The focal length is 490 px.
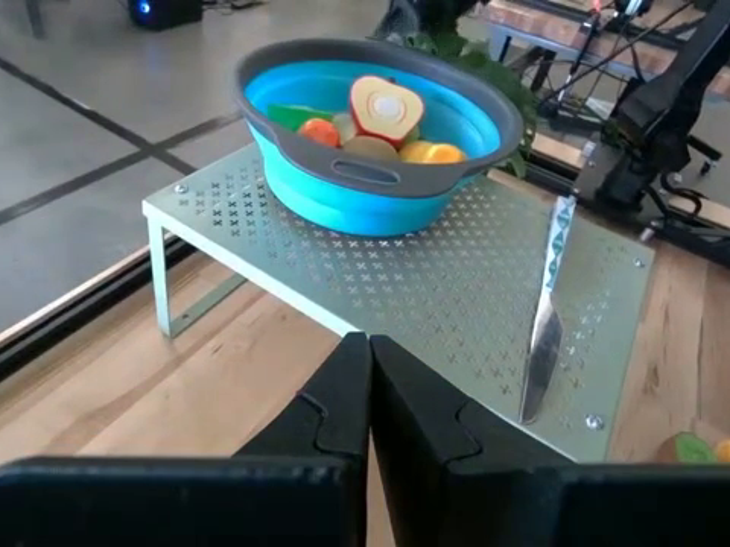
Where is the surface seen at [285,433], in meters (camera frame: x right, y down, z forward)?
(-0.010, 0.021, 0.063)

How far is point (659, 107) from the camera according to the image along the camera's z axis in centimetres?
64.2

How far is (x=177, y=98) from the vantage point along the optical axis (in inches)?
100.77

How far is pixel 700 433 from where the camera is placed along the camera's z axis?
0.476 metres

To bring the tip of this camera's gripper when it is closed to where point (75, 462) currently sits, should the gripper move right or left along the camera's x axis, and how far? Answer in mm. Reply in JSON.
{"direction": "left", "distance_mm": 21}

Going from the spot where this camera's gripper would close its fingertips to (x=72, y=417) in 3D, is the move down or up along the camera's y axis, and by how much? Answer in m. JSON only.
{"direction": "down", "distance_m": 0.091}

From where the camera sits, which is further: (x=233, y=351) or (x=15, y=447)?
(x=233, y=351)

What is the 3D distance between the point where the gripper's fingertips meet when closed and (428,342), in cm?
18.2

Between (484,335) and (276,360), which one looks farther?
(276,360)

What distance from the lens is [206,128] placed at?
2.374m

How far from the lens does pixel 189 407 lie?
0.387 meters

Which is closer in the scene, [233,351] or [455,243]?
[455,243]

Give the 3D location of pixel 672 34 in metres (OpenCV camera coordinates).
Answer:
(0.927, -0.725, 1.577)

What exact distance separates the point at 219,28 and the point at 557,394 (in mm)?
3778

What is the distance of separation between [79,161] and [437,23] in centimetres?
199.2

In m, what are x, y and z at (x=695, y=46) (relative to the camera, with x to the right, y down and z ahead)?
(0.385, -0.266, 0.612)

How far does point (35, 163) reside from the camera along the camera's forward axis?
1928 mm

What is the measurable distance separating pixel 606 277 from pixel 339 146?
0.693 feet

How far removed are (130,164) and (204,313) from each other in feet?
6.143

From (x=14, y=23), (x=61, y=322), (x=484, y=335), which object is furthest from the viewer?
(x=14, y=23)

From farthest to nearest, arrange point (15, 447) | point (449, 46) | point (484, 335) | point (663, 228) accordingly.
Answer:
1. point (663, 228)
2. point (449, 46)
3. point (15, 447)
4. point (484, 335)

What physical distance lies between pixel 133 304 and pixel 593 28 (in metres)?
1.607

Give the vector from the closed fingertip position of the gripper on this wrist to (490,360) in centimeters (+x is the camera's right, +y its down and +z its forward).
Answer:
(7.0, 3.0, 17.6)

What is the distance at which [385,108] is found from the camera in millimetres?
361

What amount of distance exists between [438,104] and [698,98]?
1.391 feet

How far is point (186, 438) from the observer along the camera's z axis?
36.8 centimetres

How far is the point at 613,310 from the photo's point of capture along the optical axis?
1.123 ft
